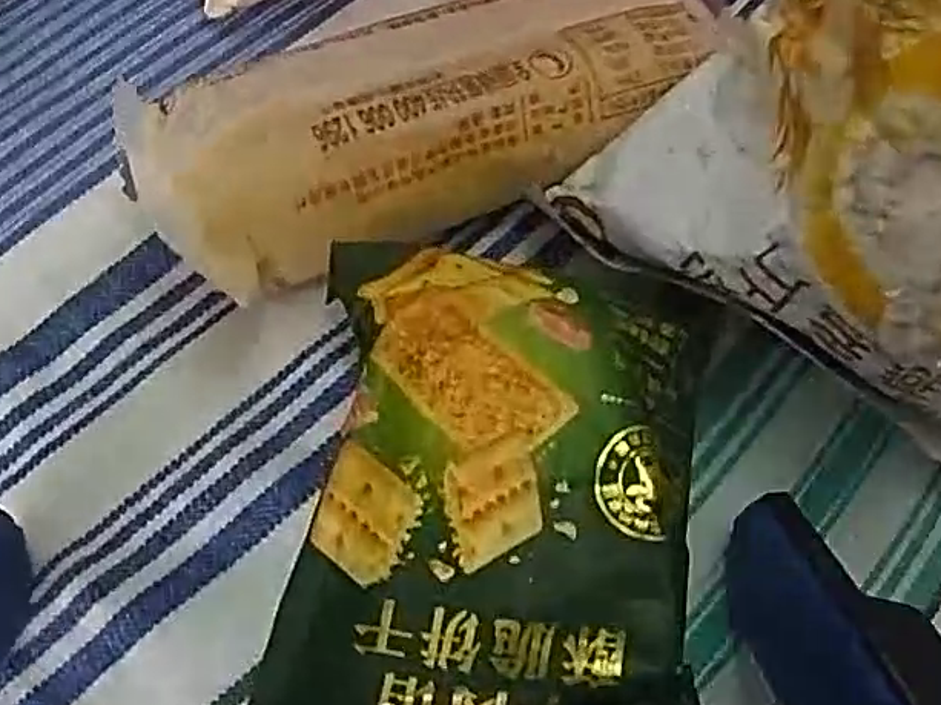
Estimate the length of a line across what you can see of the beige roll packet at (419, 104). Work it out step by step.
Actual size ≈ 3.2 cm
Opposite edges: (396, 18), (453, 228)
Apparent size = √((453 − 396)² + (228 − 18)²) = 218 px
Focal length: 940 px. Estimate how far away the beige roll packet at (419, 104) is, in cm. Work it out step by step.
Distance from the camera = focal length × actual size / apparent size = 940 × 3.2 / 218 = 13.8 cm
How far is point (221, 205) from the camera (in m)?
0.122
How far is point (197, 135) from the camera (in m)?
0.125
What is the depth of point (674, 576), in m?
0.099
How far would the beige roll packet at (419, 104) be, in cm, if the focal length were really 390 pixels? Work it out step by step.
Distance from the camera = focal length × actual size / apparent size = 390 × 3.2 / 218 = 5.7 cm
